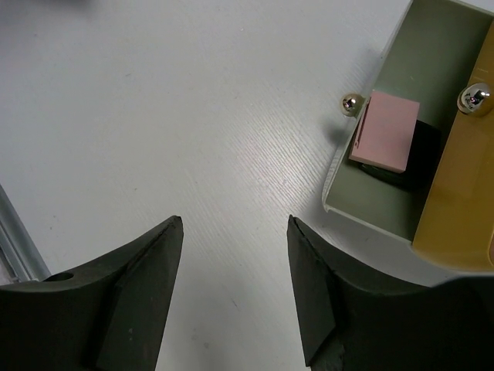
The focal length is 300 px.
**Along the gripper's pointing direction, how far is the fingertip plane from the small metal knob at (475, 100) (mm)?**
94

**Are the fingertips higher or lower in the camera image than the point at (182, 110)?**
lower

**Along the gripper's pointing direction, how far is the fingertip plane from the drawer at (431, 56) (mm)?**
197

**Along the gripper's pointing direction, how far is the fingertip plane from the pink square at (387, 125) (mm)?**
150

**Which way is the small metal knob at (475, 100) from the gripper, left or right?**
right

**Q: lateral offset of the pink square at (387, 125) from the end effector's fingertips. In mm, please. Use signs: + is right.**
140

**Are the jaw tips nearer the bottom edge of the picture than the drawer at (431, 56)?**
yes

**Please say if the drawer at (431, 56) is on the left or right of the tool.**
right

